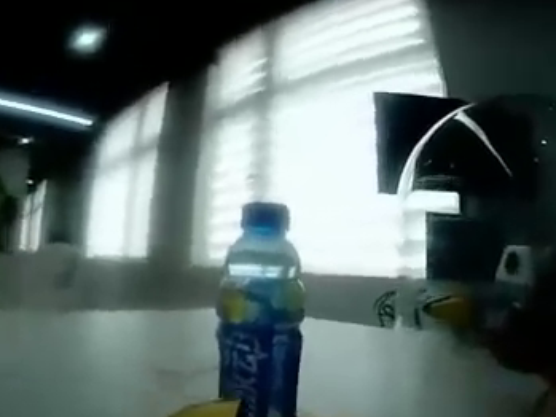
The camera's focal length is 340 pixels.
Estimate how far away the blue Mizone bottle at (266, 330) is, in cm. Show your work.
Real size ≈ 6.2 cm
Edges: (219, 330), (298, 330)
Size in pixels = 298 - 219 = 79 px
Distance = focal length * real size / size in pixels = 340 * 6.2 / 79 = 26.7 cm
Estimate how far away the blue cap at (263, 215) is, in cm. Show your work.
Real size ≈ 3.8 cm
Edges: (243, 213), (289, 218)
Size in pixels = sqrt((289 - 243)^2 + (218 - 213)^2) = 46 px
Distance = focal length * real size / size in pixels = 340 * 3.8 / 46 = 28.1 cm
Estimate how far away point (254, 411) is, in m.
0.245
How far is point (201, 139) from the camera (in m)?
2.604
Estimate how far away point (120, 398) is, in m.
0.362
